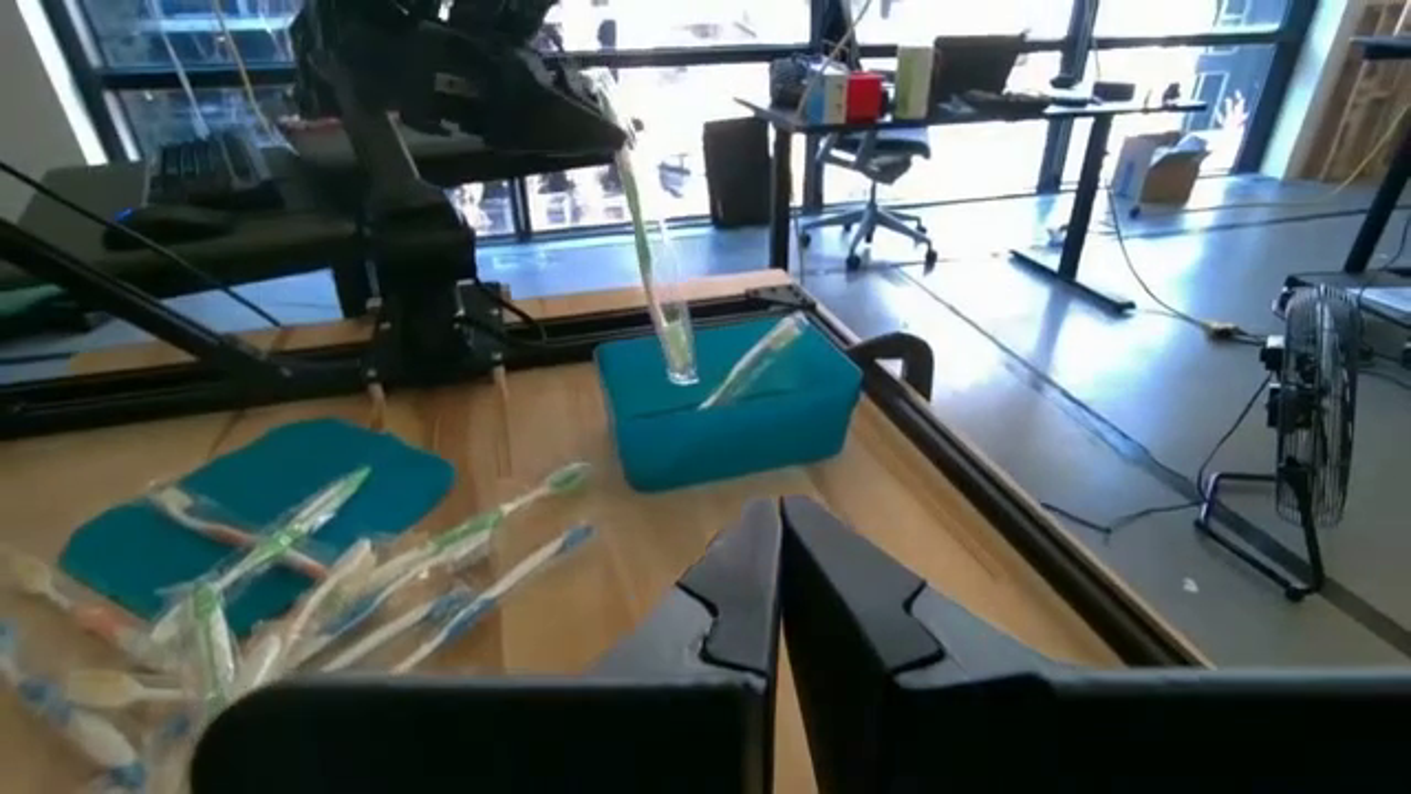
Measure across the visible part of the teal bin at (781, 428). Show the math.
Real span ~ 18.7 cm
Edge pixels: (609, 421), (861, 375)
Apparent span = sqrt((861 - 609)**2 + (421 - 375)**2) = 256 px
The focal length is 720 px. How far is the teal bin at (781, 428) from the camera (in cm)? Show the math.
Distance = focal length * real span / apparent span = 720 * 18.7 / 256 = 52.6 cm
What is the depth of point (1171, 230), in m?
3.89
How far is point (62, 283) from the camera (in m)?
0.54
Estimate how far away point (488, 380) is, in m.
0.66
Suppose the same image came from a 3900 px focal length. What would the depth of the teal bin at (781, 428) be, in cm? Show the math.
Distance = focal length * real span / apparent span = 3900 * 18.7 / 256 = 284.9 cm
